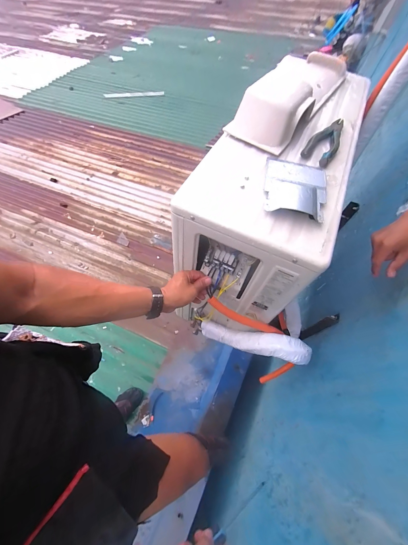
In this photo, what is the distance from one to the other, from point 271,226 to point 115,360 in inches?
51.14

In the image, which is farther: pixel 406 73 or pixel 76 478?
pixel 406 73

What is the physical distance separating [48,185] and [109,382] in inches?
78.57

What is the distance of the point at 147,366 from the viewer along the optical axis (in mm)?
1360

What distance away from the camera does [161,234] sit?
6.194 feet

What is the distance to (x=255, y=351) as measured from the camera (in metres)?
0.638

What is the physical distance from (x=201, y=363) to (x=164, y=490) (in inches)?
33.41

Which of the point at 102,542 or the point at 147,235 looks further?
the point at 147,235

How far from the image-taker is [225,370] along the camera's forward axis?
1.215 metres

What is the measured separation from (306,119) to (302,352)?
23.08 inches

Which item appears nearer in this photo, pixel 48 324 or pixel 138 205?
pixel 48 324

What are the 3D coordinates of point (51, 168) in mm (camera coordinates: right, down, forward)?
(-1552, -1050, 2342)

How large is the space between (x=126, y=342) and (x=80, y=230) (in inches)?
42.17

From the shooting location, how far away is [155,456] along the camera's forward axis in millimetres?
491

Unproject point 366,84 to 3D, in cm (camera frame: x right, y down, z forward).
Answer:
(50.8, -58.6, 72.4)

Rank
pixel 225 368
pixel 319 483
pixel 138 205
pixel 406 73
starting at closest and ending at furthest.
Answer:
pixel 319 483 → pixel 406 73 → pixel 225 368 → pixel 138 205

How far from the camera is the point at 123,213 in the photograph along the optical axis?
6.660ft

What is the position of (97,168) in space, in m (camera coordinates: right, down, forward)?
(-1.075, -1.041, 2.315)

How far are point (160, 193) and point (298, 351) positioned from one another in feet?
6.366

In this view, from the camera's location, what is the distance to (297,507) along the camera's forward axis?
0.538m

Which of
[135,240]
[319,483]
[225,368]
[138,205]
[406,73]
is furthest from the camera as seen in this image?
[138,205]

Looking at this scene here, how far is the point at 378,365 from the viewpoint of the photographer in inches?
18.89

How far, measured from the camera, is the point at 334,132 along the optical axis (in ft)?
1.755
